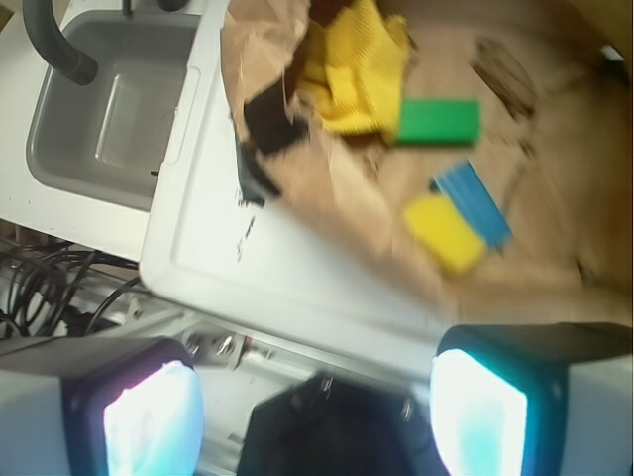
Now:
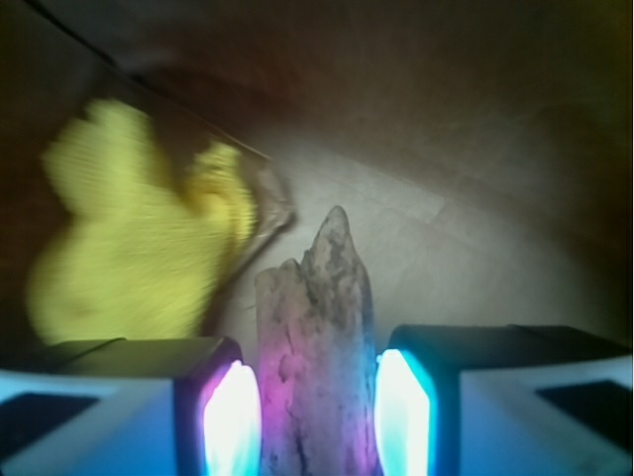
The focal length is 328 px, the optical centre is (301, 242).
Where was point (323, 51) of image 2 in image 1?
out of view
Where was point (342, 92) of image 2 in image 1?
out of view
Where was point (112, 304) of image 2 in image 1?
[372, 92]
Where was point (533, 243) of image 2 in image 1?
[532, 45]
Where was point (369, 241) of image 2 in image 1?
[459, 60]
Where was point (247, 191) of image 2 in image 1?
[408, 38]
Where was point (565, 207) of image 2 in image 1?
[542, 24]
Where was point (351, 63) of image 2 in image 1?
out of view
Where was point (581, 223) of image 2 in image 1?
[551, 30]
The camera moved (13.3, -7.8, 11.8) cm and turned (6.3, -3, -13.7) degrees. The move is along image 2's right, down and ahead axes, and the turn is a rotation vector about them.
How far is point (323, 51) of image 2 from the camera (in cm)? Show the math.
Same point in image 1: out of view, so can't triangulate
Depth ~ 10.3 cm
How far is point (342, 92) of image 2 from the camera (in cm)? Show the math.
Same point in image 1: out of view, so can't triangulate
Depth ~ 11.4 cm
